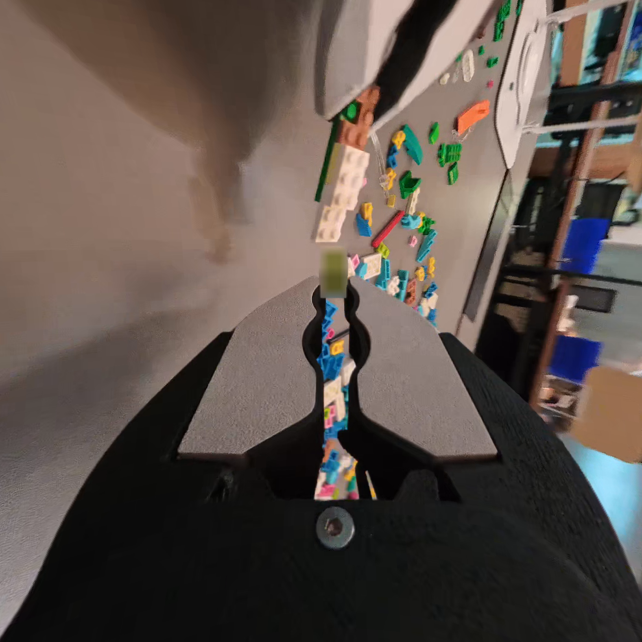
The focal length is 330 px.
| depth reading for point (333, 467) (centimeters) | 26.6 |
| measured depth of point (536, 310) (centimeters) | 152.4 |
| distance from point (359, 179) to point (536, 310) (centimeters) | 172.7 |
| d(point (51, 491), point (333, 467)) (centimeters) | 18.8 |
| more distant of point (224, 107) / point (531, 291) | point (531, 291) |
